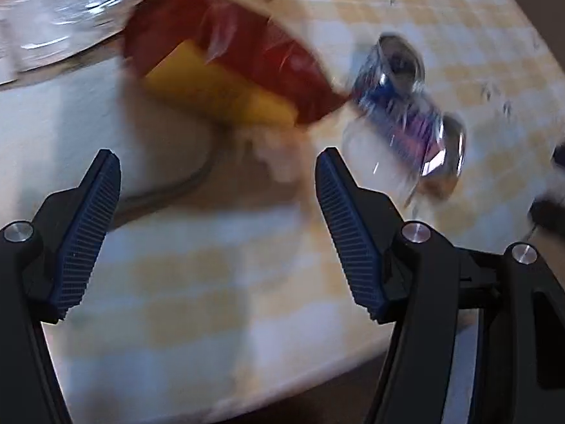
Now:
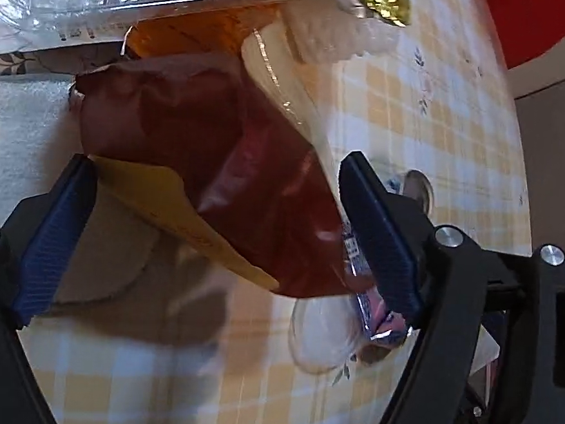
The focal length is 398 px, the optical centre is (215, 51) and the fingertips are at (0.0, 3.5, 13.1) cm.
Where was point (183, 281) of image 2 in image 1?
[245, 160]
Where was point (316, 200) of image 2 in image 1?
[287, 48]
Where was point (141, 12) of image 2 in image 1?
out of view
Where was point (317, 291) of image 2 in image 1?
[325, 108]
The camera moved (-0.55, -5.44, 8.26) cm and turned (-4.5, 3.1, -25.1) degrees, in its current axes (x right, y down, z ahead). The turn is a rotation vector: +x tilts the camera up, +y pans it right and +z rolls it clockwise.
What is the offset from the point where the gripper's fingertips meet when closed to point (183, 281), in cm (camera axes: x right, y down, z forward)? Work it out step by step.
Match in image 1: (245, 160)
Lens distortion: too large to triangulate
Depth by eye ~ 15.3 cm
Right of the camera ~ -1.4 cm
Down from the camera ~ 10.1 cm
From the fingertips = (right, down, depth) - fingertips = (-1.4, 10.1, 15.3) - (0.0, 3.5, 13.1) = (-1.4, 6.6, 2.2) cm
Between the fingers? no
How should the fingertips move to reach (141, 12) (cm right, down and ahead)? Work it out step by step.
Match in image 1: out of view, so can't triangulate
Depth by eye ~ 13.8 cm
Right of the camera = (x - centre x) * depth / focal length = (141 - 215) * 13.8 / 398 = -2.6 cm
Down from the camera = (y - centre y) * depth / focal length = (12 - 51) * 13.8 / 398 = -1.4 cm
From the fingertips = (right, down, depth) - fingertips = (-2.6, -1.4, 13.8) - (0.0, 3.5, 13.1) = (-2.6, -4.9, 0.7) cm
Between the fingers? no
